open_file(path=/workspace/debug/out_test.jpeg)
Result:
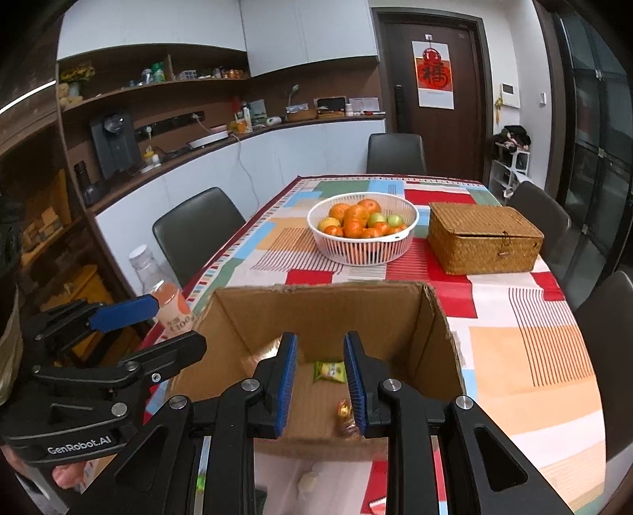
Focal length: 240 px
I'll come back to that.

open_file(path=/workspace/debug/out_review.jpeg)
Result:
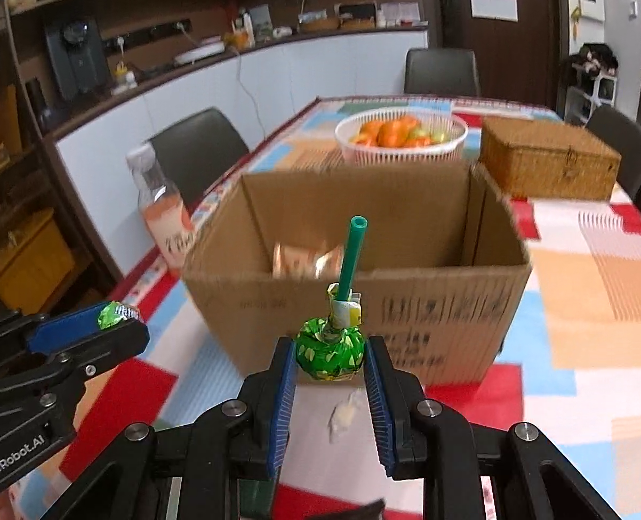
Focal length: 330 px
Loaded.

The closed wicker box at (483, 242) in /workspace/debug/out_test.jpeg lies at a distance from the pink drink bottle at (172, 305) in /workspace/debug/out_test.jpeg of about 22 inches.
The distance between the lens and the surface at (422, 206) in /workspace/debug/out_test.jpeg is 28 inches.
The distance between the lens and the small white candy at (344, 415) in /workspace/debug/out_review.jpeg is 10 inches.
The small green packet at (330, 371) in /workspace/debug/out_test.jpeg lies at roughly 12 inches from the camera.
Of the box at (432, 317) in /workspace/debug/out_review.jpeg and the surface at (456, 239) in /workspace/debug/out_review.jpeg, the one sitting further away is the surface at (456, 239) in /workspace/debug/out_review.jpeg.
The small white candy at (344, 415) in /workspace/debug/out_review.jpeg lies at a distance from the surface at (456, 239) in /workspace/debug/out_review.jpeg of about 8 inches.
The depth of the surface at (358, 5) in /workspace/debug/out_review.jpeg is 64 inches.
